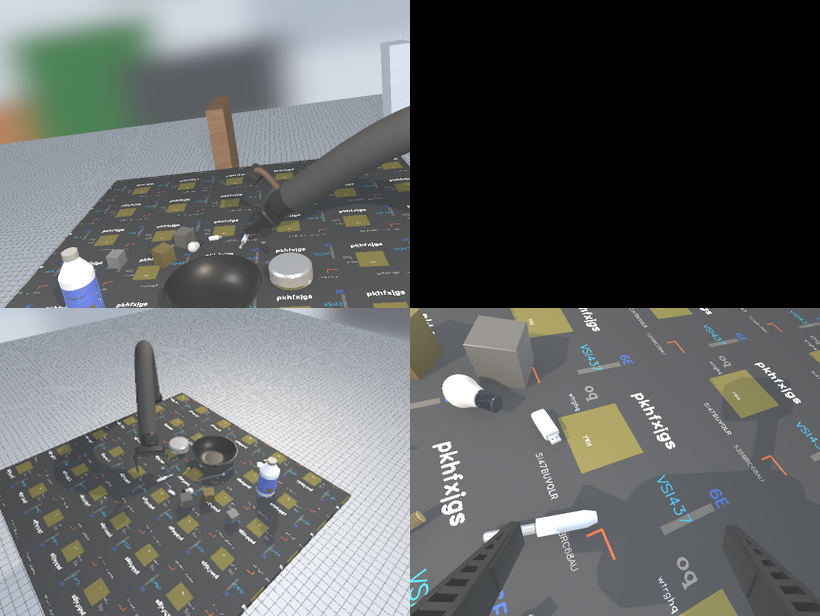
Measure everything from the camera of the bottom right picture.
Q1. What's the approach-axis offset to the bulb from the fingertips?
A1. 3.3 in

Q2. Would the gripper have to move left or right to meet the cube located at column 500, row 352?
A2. left

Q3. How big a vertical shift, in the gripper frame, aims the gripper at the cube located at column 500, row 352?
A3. up 3.1 in

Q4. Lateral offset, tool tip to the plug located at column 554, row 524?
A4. left 1.6 in

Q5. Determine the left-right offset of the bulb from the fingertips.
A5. left 4.4 in

